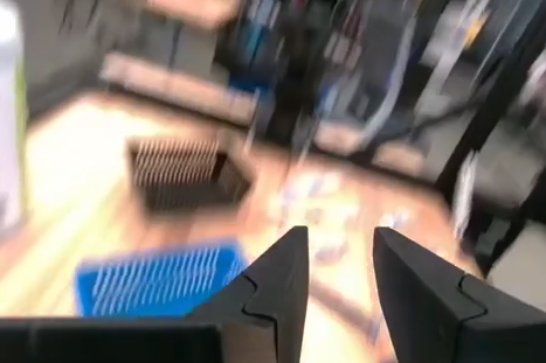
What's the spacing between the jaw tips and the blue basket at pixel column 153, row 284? 32.0 cm
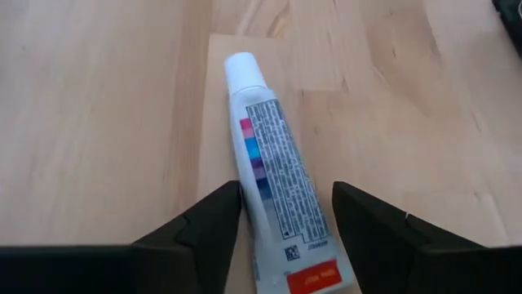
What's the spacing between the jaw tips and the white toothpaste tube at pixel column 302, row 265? 2.8 cm
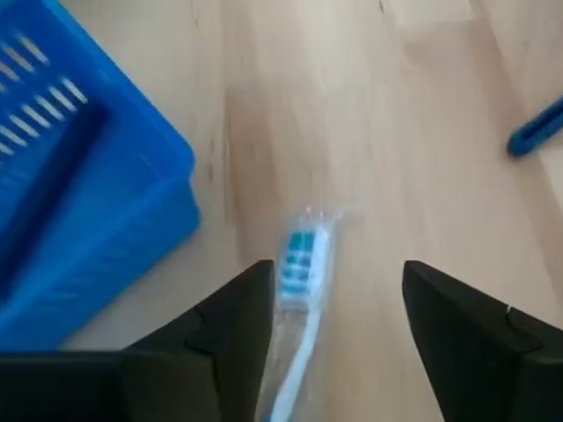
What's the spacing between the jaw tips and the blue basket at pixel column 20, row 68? 16.5 cm
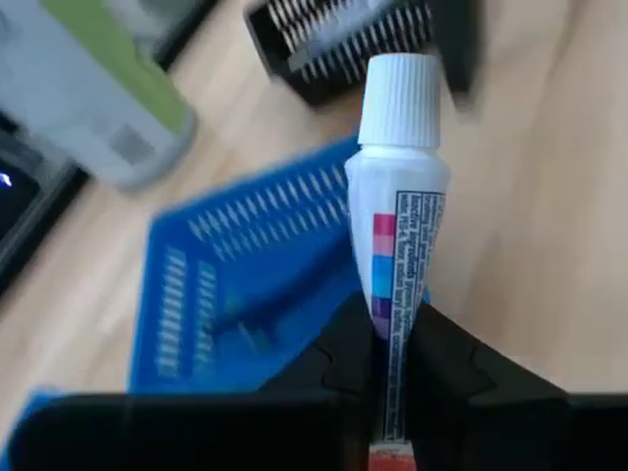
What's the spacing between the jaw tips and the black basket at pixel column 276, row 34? 33.2 cm
